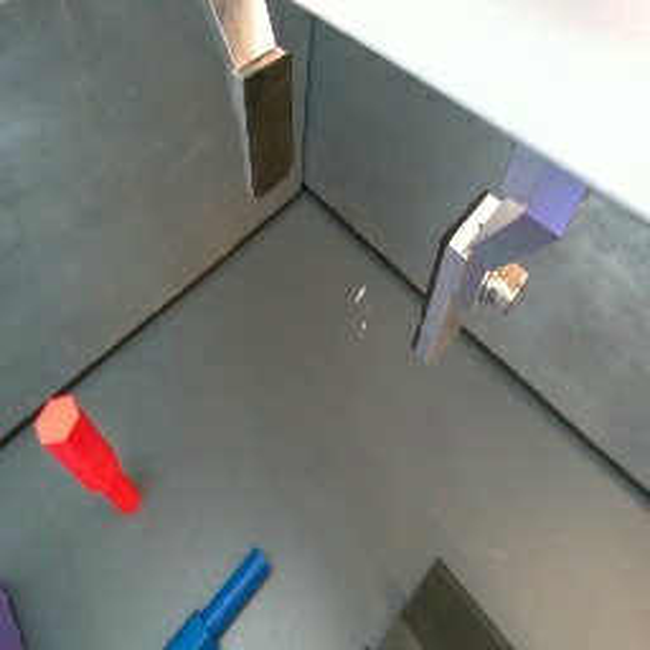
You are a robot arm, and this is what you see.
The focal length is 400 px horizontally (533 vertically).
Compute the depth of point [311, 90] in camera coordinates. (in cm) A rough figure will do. 43 cm.
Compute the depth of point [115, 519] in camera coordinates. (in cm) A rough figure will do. 28 cm.
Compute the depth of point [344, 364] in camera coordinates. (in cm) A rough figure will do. 34 cm.
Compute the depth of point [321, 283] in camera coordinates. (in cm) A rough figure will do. 38 cm.
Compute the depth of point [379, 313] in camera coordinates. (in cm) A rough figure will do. 37 cm.
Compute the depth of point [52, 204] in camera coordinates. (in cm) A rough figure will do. 31 cm.
